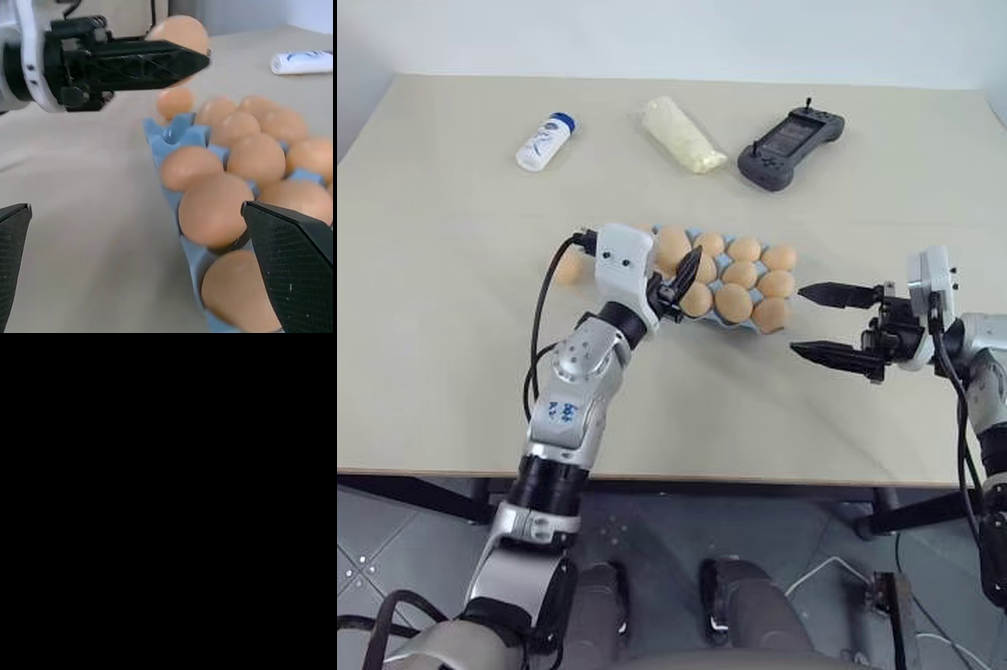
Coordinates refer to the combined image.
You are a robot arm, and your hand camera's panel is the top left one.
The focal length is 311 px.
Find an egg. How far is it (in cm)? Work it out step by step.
Location: (178, 32)
Endpoints: (157, 24), (208, 38)
Size in the image = √((208 − 157)² + (38 − 24)²) = 53 px
Physical size ≈ 3.8 cm
Distance from the camera = focal length × physical size / size in the image = 311 × 3.8 / 53 = 22.3 cm
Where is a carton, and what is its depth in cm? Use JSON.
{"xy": [189, 254], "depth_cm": 17.3}
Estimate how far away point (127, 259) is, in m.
0.214
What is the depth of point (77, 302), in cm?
18.9
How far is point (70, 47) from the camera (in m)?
0.197
